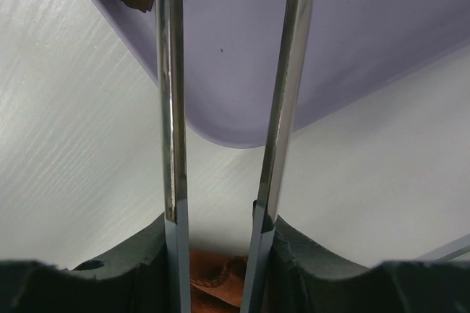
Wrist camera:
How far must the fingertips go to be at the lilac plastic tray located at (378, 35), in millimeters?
106 mm

